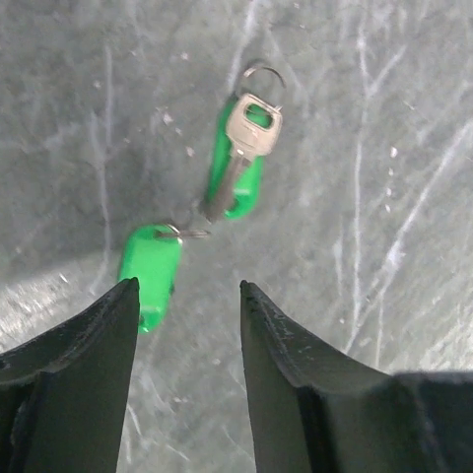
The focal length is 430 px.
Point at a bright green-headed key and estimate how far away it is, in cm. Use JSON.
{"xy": [151, 251], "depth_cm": 17.0}
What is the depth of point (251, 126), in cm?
17.0
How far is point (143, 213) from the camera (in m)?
0.167
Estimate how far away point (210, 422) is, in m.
0.223
